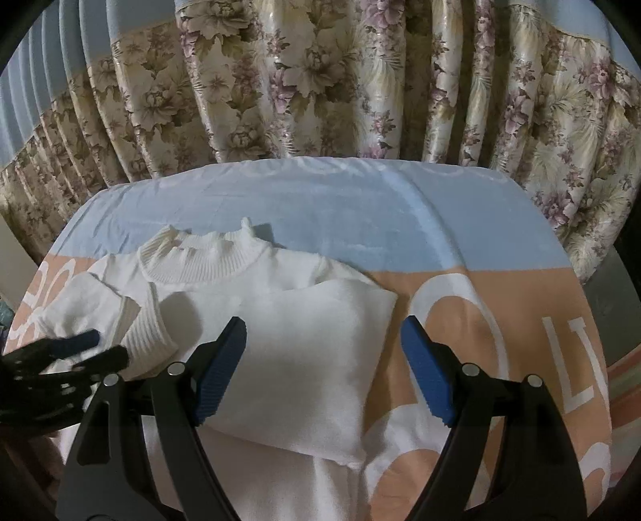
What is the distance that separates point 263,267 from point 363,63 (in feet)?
1.512

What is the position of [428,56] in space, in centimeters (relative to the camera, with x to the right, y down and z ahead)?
(23.8, -44.1, 37.4)

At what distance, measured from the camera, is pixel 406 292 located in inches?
8.59

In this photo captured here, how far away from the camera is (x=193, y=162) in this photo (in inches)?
26.06

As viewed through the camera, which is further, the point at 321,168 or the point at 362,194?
the point at 321,168

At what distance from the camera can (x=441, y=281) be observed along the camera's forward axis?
220 millimetres

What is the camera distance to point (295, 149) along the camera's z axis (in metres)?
0.531

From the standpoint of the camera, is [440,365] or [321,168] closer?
[440,365]

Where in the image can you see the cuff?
[148, 332]

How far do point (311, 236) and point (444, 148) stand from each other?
16.51 inches

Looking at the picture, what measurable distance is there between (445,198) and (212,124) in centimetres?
56.7

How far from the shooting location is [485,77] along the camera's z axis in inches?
12.70

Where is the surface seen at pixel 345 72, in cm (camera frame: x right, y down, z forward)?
(5.8, -42.5, 45.8)

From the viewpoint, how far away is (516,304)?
0.191 metres

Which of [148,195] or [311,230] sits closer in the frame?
[311,230]

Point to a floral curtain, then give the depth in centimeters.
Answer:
(320, 80), 45.9 centimeters

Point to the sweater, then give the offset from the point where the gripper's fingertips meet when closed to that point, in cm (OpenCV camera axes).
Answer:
(297, 328), offset (-2.0, 2.1, 6.2)

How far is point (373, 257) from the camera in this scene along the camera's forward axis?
25.1 centimetres

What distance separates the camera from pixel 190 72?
1.352ft

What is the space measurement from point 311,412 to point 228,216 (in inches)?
10.34
